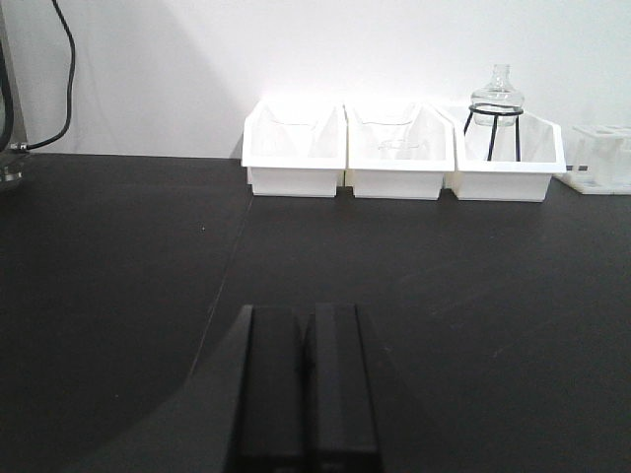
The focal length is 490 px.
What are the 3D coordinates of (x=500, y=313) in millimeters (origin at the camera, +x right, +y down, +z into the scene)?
(183, 92, 457)

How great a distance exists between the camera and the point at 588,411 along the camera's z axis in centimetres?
34.4

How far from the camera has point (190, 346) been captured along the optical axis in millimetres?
402

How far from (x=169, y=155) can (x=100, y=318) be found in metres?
0.53

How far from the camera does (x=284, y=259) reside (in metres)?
0.55

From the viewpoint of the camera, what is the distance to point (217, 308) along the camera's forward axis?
0.45m

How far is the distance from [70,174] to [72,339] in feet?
1.55

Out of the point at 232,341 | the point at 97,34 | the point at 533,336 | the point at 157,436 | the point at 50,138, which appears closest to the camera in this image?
the point at 157,436

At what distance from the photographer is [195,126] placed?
0.90m

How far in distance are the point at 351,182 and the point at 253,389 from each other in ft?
2.21

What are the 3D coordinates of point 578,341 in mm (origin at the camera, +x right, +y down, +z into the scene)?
(234, 108, 419)

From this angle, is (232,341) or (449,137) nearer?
(232,341)

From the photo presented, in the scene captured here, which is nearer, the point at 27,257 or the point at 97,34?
the point at 27,257

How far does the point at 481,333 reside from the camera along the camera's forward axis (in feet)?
1.40

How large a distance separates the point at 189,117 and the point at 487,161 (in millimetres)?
515

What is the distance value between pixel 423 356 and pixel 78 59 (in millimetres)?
757

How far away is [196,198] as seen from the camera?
2.353 feet

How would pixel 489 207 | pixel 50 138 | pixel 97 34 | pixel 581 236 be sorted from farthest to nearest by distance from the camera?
pixel 50 138 → pixel 97 34 → pixel 489 207 → pixel 581 236

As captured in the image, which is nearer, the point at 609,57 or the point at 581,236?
the point at 581,236

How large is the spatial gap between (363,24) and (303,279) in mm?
511

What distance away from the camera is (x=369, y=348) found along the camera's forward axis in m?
0.10

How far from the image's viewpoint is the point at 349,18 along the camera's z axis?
82.1cm

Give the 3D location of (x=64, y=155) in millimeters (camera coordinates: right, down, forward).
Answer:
(-438, -109, 904)
